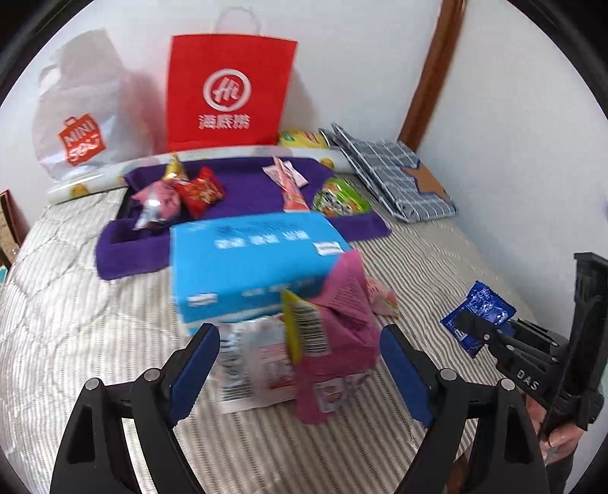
Prompt: Making a collage where they overlap and the real depth order is kept, which of the green packet at [340, 198] or the white packet at [251, 372] goes in front?
Response: The white packet.

Prompt: Is `depth(the blue tissue pack) - depth(the green packet at [340, 198])` positive or negative?
Response: Negative.

Prompt: If you rotated the image a half turn, which side of the green packet at [340, 198] would the red packet at [200, 190] be on, left or right?
Response: Right.

Prompt: Suppose a cable pulls the red packet at [200, 190] and the blue tissue pack toward the lens at the same speed. Does the red packet at [200, 190] arrive first?
Response: No.

